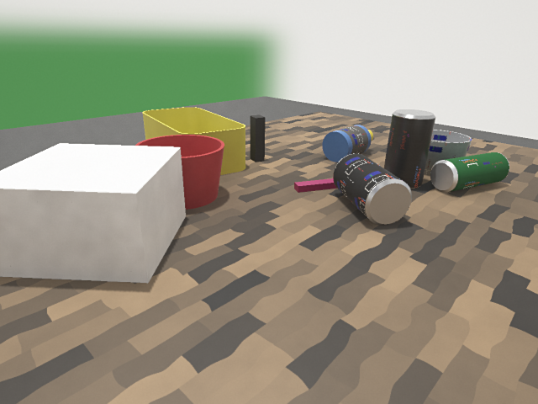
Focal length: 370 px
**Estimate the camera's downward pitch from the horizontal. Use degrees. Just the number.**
24

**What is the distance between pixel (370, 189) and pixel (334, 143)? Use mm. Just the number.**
280

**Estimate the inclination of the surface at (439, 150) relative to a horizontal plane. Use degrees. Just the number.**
84

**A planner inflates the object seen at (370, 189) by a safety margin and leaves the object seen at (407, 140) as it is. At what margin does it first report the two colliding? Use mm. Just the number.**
46

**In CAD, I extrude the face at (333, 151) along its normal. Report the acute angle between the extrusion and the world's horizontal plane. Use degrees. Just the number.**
0

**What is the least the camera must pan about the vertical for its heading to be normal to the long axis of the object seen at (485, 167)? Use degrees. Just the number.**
25

